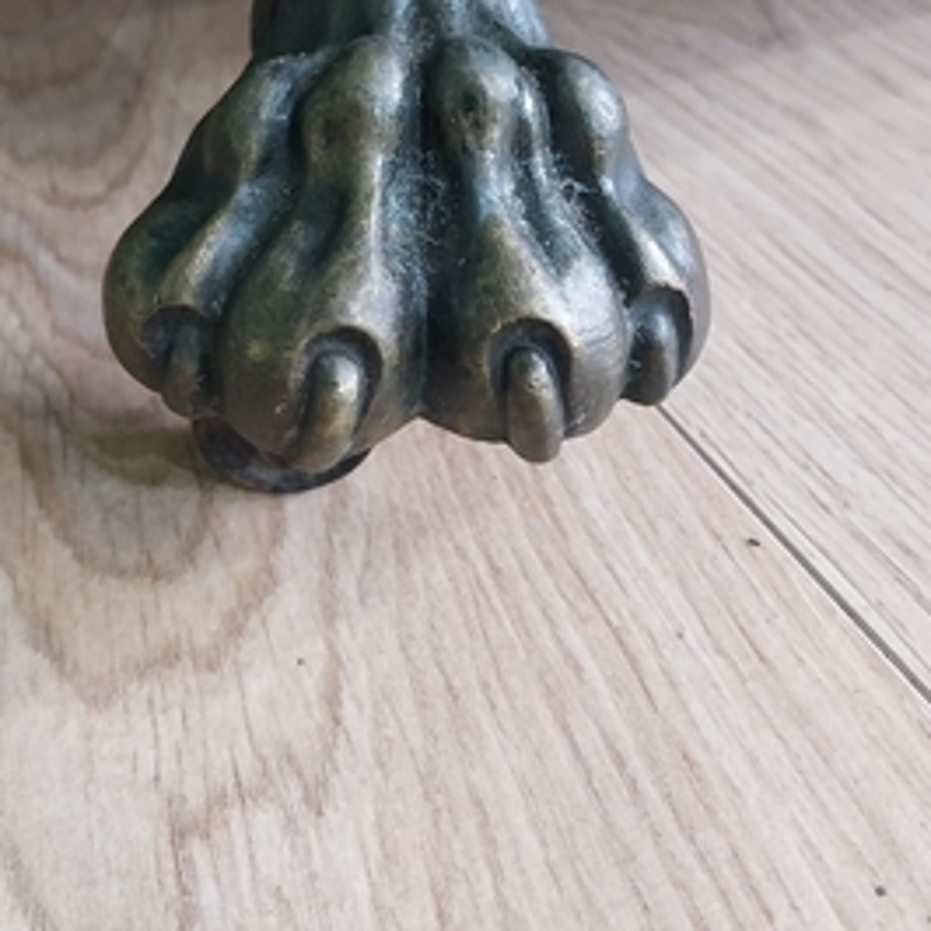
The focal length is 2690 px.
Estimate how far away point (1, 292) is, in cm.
55.4
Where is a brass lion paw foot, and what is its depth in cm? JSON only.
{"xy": [400, 120], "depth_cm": 44.2}
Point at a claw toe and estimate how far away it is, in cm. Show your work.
Location: (330, 411)
Opposite edges: (313, 470), (348, 351)
Apparent size = √((348 − 313)² + (470 − 351)²) = 124 px
Actual size ≈ 1.9 cm
Depth = focal length × actual size / apparent size = 2690 × 1.9 / 124 = 41.2 cm
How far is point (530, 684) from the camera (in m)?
0.440
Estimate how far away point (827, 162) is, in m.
0.604
